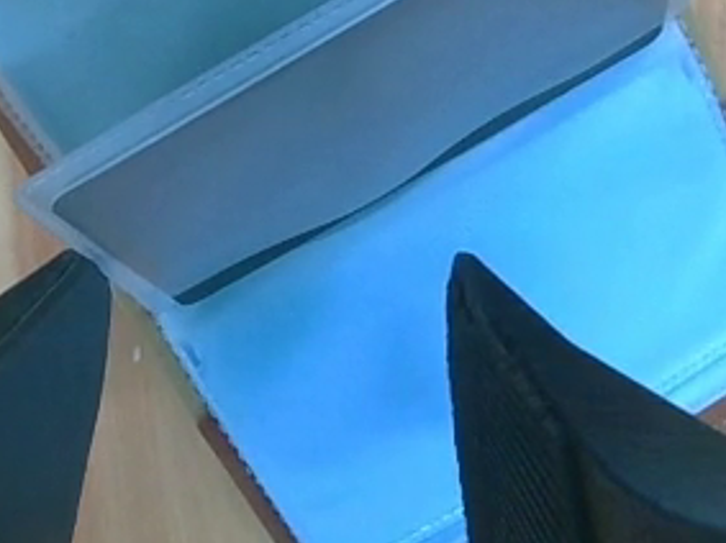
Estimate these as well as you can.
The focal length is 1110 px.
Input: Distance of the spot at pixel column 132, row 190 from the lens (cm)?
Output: 12.9 centimetres
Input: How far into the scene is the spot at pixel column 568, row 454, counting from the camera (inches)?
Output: 3.2 inches
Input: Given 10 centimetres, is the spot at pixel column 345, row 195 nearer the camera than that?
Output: no
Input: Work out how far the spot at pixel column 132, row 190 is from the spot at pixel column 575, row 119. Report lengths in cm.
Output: 7.3 centimetres
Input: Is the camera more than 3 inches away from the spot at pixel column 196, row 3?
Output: yes
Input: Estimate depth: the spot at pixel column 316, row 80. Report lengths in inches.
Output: 5.1 inches
